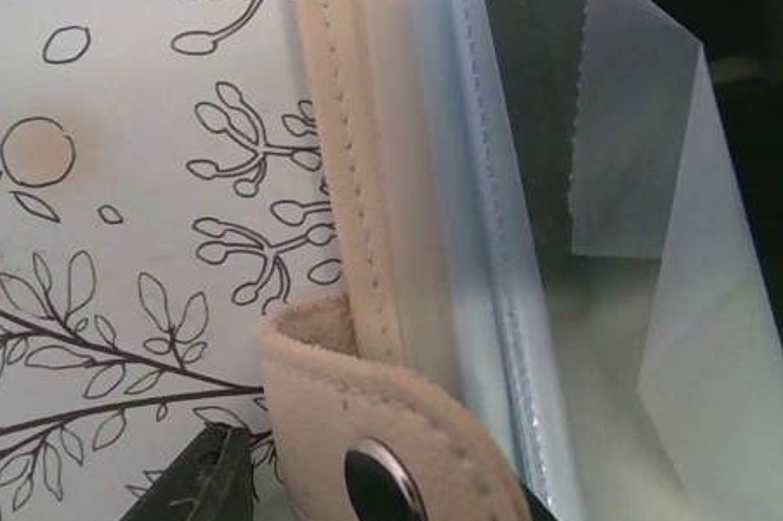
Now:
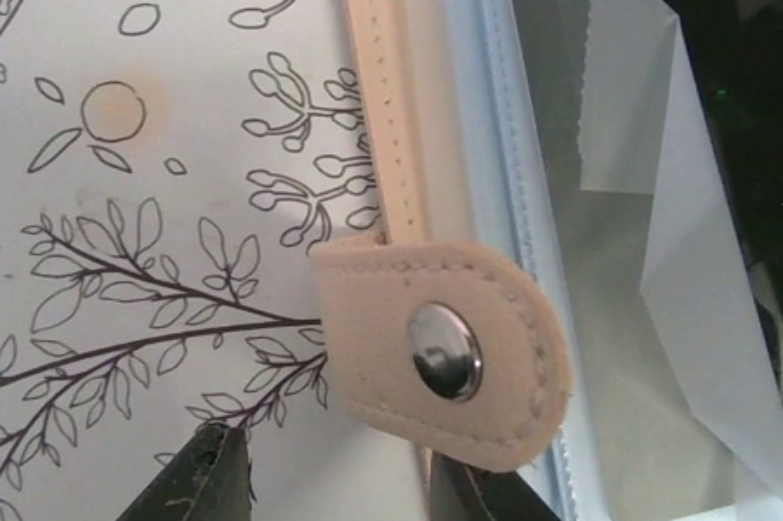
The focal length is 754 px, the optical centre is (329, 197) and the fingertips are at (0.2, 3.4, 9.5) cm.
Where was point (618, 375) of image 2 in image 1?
[619, 462]
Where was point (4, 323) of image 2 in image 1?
out of view
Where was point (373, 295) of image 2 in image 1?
[313, 407]
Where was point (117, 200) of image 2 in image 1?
[43, 254]
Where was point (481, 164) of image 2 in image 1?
[458, 219]
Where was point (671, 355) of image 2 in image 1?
[677, 463]
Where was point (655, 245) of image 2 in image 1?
[667, 321]
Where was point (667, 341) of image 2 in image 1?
[672, 446]
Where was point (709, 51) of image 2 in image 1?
[739, 84]
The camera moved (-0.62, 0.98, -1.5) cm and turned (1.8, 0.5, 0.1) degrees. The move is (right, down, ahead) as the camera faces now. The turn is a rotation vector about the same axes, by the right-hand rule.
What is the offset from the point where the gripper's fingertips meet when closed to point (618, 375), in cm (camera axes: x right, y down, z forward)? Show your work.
Match in image 1: (619, 462)
Lens distortion: small
With the camera's turn undone = (619, 462) rotated by (-1.8, -0.5, -0.1) degrees = (615, 487)
Parallax in y = 487 − 375 = 112 px
Pixels from centre = 487 − 197 = 290 px
Depth = (focal length × move down − pixels from centre × move ahead) / parallax = (754 × 0.98 − 290 × (-1.5)) / 112 = (738.92 − (-435)) / 112 = 1173.92 / 112 = 10.5 cm
Right of the camera = (x − centre x) × depth / focal length = (618 − 329) × 10.5 / 754 = 4.0 cm
Down from the camera = (y − centre y) × depth / focal length = (375 − 197) × 10.5 / 754 = 2.5 cm
Offset = (right, down, depth) − fingertips = (4.0, 2.5, 10.5) − (0.2, 3.4, 9.5) = (3.8, -0.9, 1.0) cm
Between the fingers? maybe
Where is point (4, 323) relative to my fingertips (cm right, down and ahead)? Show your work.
Match in image 1: out of view, so can't triangulate
Depth ≈ 10.7 cm
Right of the camera = (x − centre x) × depth / focal length = (4 − 329) × 10.7 / 754 = -4.6 cm
Down from the camera = (y − centre y) × depth / focal length = (323 − 197) × 10.7 / 754 = 1.8 cm
Offset = (right, down, depth) − fingertips = (-4.6, 1.8, 10.7) − (0.2, 3.4, 9.5) = (-4.8, -1.6, 1.2) cm
Between the fingers? no
